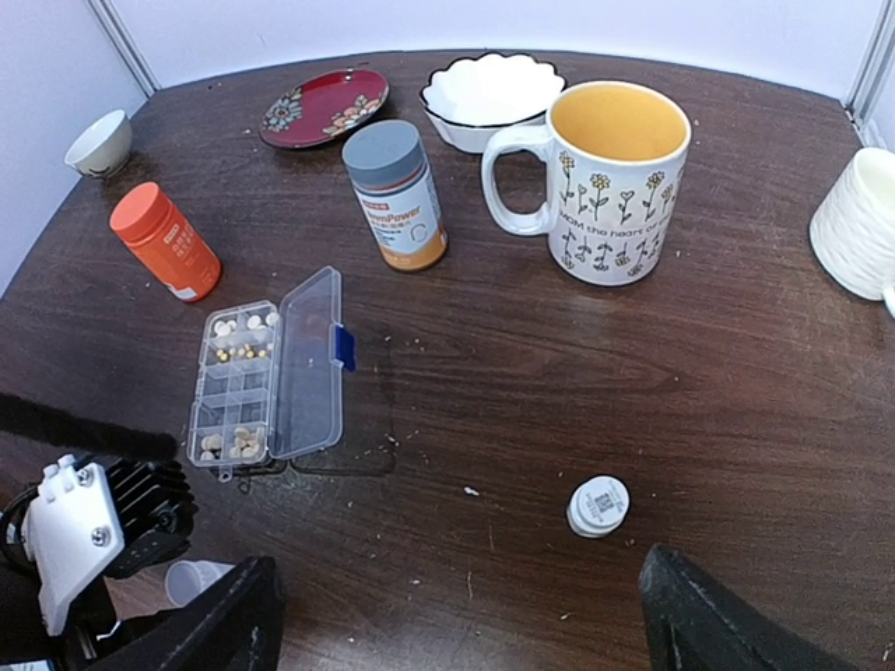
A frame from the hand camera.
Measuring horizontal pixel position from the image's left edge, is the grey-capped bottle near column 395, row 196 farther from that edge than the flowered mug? no
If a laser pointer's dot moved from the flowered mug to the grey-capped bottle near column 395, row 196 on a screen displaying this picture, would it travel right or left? left
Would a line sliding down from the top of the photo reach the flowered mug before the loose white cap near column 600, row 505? yes
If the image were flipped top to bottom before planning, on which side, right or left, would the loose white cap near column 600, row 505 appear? right
